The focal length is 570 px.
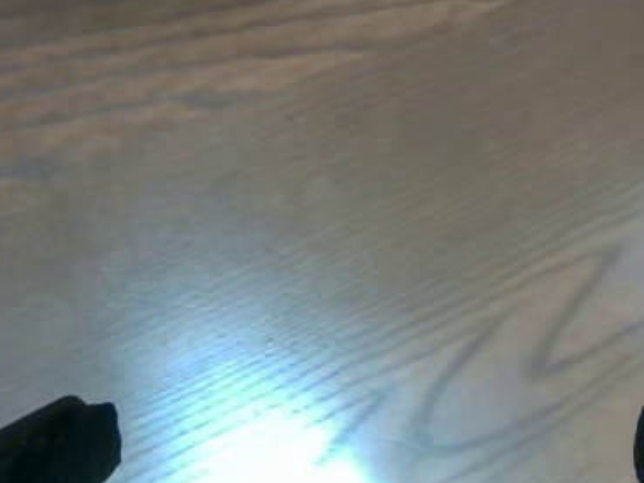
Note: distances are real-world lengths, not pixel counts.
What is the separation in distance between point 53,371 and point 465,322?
0.736 ft

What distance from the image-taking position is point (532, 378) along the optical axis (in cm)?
36.7

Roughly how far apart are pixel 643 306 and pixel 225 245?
30.1 centimetres

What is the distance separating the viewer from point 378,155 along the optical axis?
1.057 feet

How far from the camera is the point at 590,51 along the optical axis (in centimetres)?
36.3

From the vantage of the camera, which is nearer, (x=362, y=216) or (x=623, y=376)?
(x=362, y=216)

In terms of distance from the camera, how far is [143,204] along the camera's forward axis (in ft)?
0.940

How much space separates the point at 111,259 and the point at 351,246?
0.123 metres

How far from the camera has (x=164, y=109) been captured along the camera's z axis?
28.6 cm

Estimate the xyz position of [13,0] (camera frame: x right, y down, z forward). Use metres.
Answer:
(-0.136, -0.107, 0.264)

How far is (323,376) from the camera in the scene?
0.321m

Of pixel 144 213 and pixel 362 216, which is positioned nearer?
pixel 144 213

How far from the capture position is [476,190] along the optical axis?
1.127 feet

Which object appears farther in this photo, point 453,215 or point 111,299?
point 453,215

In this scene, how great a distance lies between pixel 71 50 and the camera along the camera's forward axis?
0.893 ft

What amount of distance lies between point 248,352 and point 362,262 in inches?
3.10

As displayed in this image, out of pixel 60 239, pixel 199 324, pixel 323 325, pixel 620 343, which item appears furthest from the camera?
pixel 620 343

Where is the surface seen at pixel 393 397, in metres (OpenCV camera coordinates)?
(0.043, 0.092, 0.336)

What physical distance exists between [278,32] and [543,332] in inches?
9.81

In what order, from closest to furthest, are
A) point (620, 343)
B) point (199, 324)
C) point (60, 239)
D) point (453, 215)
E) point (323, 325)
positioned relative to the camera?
point (60, 239), point (199, 324), point (323, 325), point (453, 215), point (620, 343)

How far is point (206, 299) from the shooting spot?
299 millimetres

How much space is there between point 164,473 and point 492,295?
211 millimetres

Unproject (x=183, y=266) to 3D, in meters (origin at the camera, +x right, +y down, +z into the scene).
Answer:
(-0.068, 0.012, 0.294)
